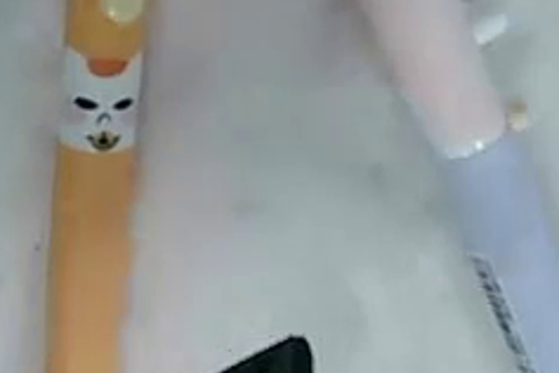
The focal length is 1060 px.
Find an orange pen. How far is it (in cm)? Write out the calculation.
Pixel: (112, 10)
Opposite edges: (64, 54), (141, 60)
Apparent span = √((141 − 64)² + (60 − 54)²) = 77 px
Physical span ≈ 1.1 cm
Distance = focal length × physical span ÷ apparent span = 1060 × 1.1 ÷ 77 = 15.1 cm
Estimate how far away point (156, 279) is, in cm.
16.8
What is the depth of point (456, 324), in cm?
17.1
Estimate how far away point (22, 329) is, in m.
0.17
